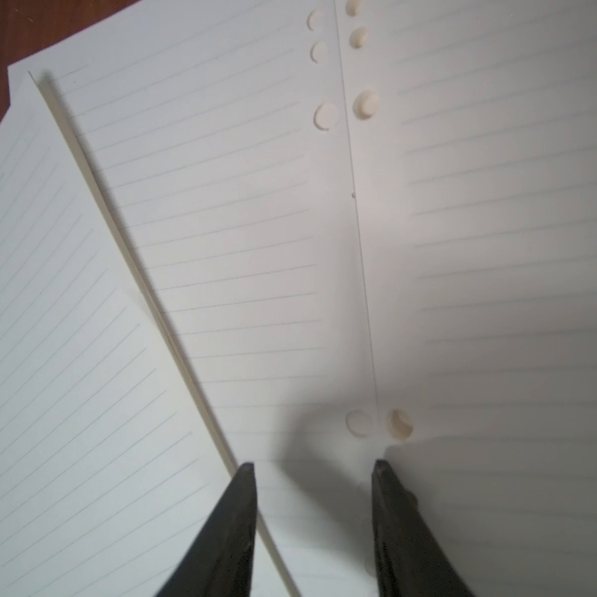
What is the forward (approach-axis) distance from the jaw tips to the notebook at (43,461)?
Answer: Roughly 0.033 m ahead of the tips.
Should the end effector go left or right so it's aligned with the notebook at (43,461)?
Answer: Looks like left.
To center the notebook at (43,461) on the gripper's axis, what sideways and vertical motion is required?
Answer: Go 0.118 m to the left and 0.033 m down.
